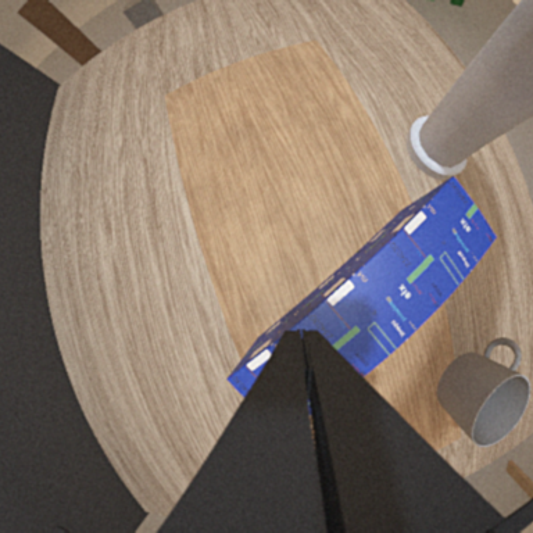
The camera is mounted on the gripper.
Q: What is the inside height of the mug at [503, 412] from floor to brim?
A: 95 millimetres
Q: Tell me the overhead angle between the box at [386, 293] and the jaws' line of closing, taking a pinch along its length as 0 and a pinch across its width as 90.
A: 41°
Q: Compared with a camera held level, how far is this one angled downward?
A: 81°
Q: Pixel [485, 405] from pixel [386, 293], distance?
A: 288 millimetres
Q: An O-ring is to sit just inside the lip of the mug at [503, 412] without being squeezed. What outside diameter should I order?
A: 91 millimetres
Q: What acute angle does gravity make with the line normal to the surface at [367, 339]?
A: 0°
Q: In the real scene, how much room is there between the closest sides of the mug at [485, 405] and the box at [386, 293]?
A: 140 millimetres
